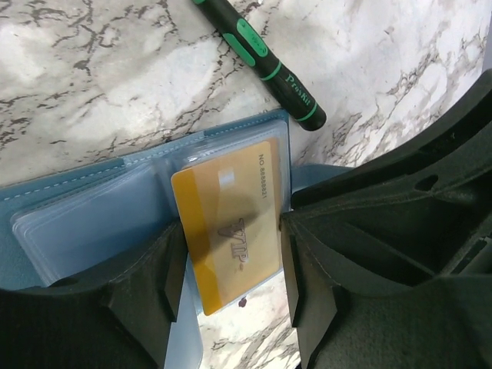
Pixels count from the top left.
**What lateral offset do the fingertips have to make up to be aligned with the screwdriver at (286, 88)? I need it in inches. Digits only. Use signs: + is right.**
+1.1

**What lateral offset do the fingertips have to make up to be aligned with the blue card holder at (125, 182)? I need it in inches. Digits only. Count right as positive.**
-1.8

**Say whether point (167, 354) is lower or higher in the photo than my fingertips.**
lower

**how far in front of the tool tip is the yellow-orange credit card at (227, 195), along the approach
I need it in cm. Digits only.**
0.9

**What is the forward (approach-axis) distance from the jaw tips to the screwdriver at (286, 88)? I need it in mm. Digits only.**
62

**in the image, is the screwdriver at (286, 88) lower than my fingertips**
no

